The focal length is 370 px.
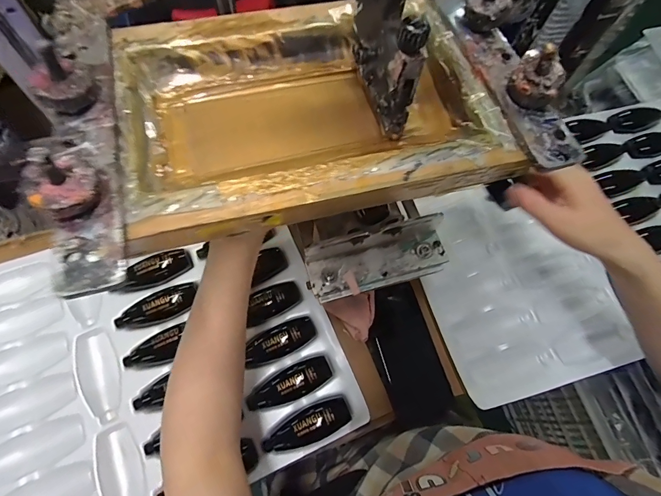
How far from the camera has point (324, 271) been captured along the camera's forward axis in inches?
13.86

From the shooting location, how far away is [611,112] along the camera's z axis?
636 millimetres

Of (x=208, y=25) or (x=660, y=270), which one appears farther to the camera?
(x=660, y=270)

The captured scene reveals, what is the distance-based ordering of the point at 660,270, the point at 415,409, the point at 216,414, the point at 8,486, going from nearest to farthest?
the point at 216,414
the point at 660,270
the point at 8,486
the point at 415,409

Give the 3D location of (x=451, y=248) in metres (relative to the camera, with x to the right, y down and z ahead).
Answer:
(0.170, 0.001, 0.513)

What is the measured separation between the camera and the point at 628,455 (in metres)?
0.852

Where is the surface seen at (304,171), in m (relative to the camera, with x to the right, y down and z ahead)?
(-0.015, -0.044, 0.208)

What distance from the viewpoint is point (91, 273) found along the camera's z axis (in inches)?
6.78

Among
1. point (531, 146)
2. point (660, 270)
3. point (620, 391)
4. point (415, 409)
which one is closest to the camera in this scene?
point (531, 146)

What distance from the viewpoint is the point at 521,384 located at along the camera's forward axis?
0.445 metres

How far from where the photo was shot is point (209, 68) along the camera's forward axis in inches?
10.03

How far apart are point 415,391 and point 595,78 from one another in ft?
2.383

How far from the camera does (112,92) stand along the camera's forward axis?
22.2 centimetres

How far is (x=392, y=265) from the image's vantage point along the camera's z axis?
1.187ft

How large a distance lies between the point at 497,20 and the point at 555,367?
0.405m

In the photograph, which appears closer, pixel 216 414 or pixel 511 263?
pixel 216 414

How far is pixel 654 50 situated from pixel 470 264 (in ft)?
1.855

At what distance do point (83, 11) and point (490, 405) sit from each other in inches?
20.52

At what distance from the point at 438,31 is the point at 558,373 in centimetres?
41.6

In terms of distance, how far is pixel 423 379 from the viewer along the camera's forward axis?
0.601 meters

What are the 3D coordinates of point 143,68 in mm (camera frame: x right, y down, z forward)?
(-126, -121, 246)

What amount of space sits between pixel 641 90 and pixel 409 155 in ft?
2.378

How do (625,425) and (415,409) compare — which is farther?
(625,425)
